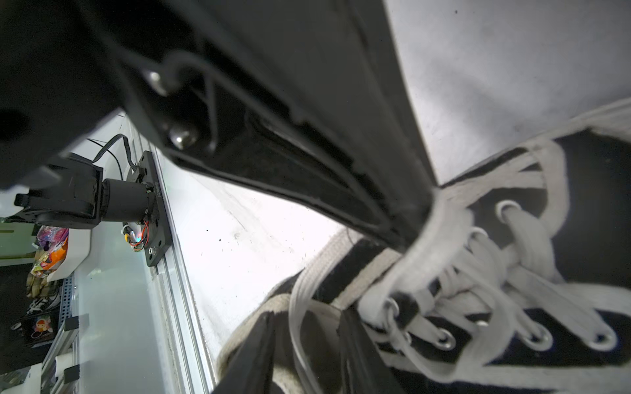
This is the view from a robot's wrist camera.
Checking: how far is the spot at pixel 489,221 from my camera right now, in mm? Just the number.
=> 86
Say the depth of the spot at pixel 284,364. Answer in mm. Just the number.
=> 107
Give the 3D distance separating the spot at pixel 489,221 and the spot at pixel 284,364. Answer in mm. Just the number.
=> 108
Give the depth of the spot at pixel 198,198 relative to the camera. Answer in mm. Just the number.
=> 303
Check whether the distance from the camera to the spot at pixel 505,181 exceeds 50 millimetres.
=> yes
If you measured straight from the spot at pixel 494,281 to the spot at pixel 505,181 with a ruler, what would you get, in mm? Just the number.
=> 36
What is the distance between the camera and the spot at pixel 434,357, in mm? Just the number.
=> 86
